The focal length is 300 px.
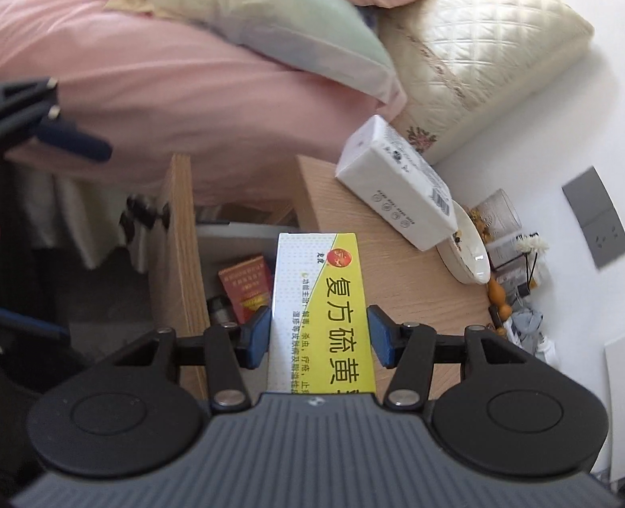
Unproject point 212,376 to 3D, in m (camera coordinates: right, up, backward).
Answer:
(-0.024, -0.030, -0.066)

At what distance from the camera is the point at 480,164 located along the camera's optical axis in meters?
0.528

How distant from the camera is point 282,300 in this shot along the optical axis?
140 mm

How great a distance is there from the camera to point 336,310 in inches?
5.41

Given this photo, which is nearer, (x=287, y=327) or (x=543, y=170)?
(x=287, y=327)

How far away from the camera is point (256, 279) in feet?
1.046

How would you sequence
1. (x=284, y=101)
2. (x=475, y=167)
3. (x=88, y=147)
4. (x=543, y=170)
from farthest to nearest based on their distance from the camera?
(x=475, y=167), (x=543, y=170), (x=284, y=101), (x=88, y=147)

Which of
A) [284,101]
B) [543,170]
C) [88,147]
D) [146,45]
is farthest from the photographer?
[543,170]

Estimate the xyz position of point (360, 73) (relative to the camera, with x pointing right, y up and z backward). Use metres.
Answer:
(0.065, 0.246, -0.350)

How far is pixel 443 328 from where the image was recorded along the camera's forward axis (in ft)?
0.967

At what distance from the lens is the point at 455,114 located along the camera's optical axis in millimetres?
453

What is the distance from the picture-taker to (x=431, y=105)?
468 millimetres

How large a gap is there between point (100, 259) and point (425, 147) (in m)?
0.634

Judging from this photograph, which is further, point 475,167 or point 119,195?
point 475,167

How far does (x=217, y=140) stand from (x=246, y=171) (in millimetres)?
72

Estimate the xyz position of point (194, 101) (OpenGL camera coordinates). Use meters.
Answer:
(-0.131, 0.166, -0.279)

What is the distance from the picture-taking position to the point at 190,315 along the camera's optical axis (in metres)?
0.174

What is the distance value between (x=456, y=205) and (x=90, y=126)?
1.619ft

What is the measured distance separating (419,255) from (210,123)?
0.285 metres

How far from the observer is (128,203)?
0.193 meters

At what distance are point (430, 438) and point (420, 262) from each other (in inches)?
11.58

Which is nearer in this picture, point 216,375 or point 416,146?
point 216,375

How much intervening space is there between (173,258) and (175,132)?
0.176 metres
